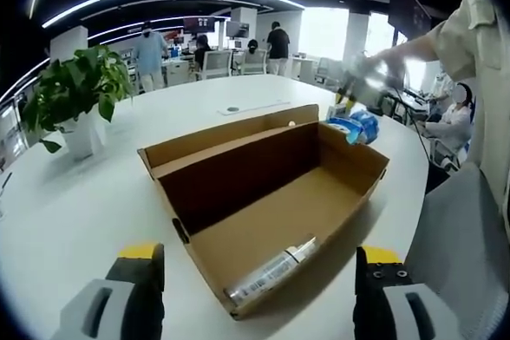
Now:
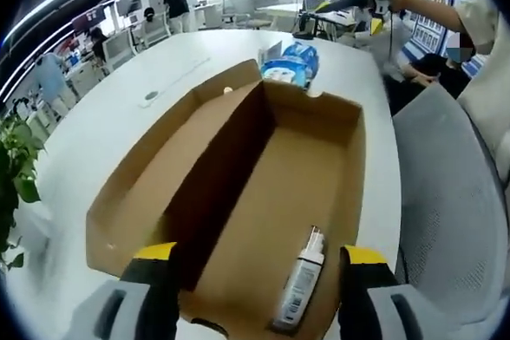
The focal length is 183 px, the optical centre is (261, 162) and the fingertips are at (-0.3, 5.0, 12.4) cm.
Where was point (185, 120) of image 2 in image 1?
[251, 134]
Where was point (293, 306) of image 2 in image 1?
[256, 285]
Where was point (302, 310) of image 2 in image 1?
[261, 293]
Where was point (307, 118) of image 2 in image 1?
[340, 161]
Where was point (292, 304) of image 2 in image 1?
[256, 283]
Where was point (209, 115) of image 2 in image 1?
[267, 132]
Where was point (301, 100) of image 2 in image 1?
[341, 144]
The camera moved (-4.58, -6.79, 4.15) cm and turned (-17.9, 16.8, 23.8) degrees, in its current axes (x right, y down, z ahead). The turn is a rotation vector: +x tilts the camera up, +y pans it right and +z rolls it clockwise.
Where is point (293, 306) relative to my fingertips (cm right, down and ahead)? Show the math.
Match in image 1: (256, 285)
Lens distortion: too large to triangulate
Depth by eye ≈ 13.4 cm
Right of the camera ≈ 3.1 cm
Down from the camera ≈ 13.8 cm
Offset = (right, down, depth) - fingertips = (3.1, 13.8, 13.4) - (-0.3, 5.0, 12.4) = (3.4, 8.8, 1.0) cm
Between the fingers? no
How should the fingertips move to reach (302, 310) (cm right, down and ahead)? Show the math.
Match in image 1: (261, 293)
Lens distortion: too large to triangulate
Depth by eye ≈ 13.2 cm
Right of the camera ≈ 4.0 cm
Down from the camera ≈ 14.3 cm
Offset = (right, down, depth) - fingertips = (4.0, 14.3, 13.2) - (-0.3, 5.0, 12.4) = (4.3, 9.3, 0.8) cm
Between the fingers? no
